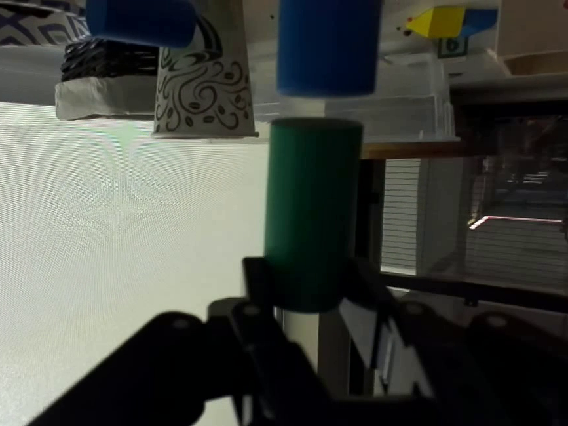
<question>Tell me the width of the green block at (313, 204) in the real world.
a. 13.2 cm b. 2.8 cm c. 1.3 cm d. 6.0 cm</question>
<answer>b.</answer>
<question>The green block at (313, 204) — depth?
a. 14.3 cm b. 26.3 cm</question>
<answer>a.</answer>
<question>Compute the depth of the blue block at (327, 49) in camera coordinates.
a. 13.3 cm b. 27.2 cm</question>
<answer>a.</answer>
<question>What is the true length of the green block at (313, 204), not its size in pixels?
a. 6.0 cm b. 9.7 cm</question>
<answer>a.</answer>
